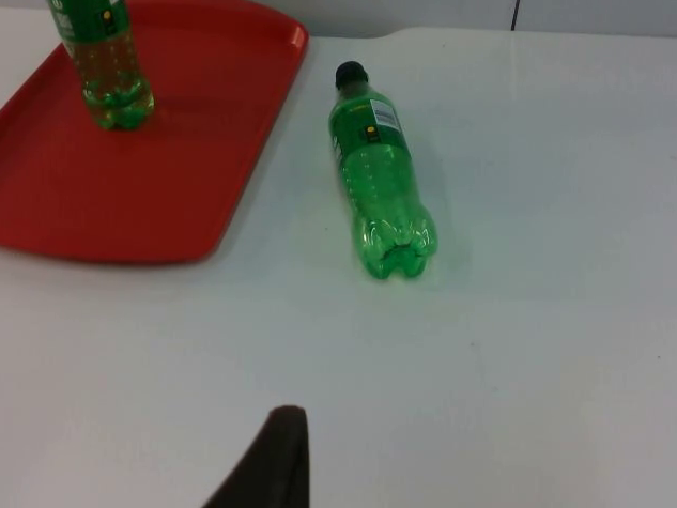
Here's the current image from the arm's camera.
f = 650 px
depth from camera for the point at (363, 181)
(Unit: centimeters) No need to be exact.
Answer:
50 cm.
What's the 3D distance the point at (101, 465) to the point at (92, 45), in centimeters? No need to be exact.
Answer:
34 cm.
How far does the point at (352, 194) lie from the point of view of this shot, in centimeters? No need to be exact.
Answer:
51 cm.
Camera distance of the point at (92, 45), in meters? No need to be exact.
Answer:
0.55 m.
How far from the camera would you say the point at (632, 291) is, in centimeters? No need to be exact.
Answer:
48 cm.
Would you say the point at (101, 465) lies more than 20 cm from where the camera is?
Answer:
Yep.
